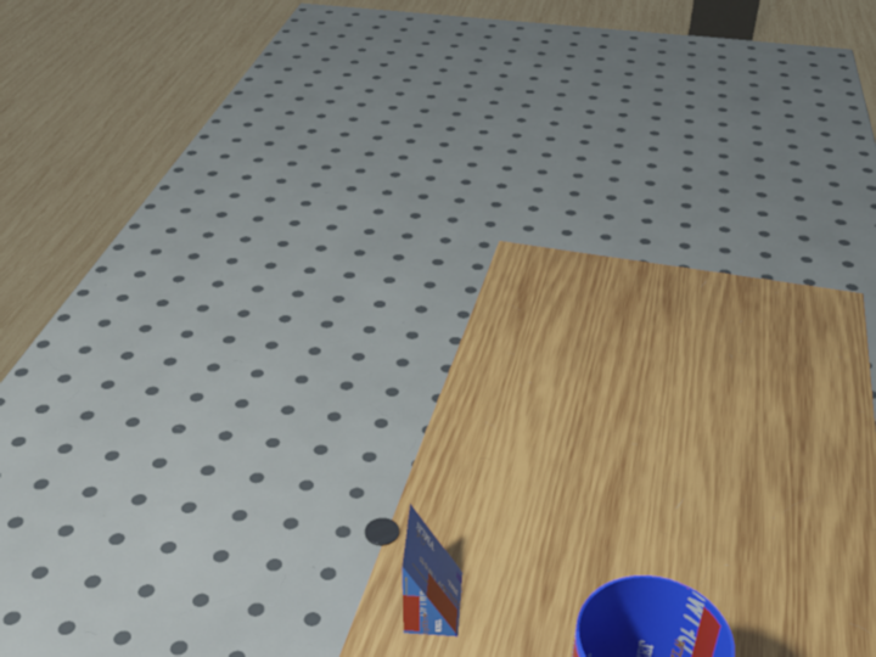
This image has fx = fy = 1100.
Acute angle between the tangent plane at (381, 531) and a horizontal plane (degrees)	0°
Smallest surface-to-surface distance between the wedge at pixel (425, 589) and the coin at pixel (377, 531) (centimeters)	2.2 centimeters
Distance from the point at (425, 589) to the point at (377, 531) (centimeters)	8.1 centimeters
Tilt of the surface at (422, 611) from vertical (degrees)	0°
